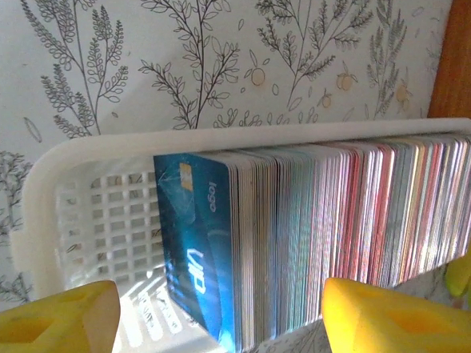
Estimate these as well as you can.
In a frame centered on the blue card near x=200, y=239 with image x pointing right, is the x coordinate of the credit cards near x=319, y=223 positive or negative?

Positive.

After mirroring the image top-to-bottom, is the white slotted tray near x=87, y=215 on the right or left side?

Left.

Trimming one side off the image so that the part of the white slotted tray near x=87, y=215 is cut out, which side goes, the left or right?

Left.

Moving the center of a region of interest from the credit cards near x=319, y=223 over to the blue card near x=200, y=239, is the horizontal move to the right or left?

Left.

